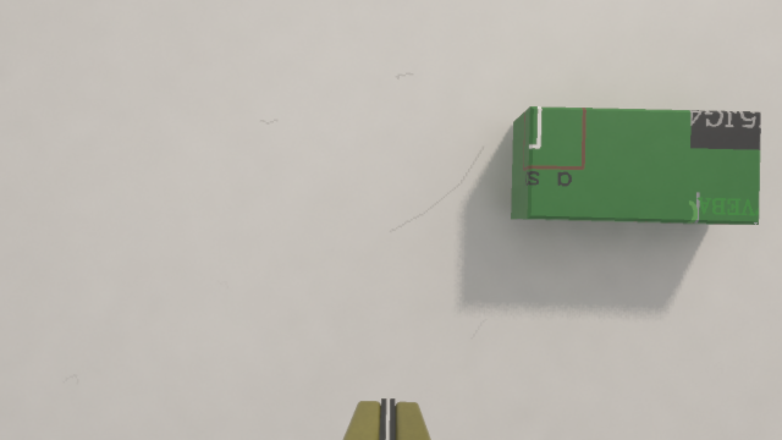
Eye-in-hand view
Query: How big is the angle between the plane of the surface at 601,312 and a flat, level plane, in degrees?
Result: 0
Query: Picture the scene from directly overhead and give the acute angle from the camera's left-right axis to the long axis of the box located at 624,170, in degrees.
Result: 2
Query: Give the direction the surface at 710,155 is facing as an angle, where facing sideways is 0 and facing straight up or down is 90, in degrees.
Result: 90
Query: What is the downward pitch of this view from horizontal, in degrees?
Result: 89
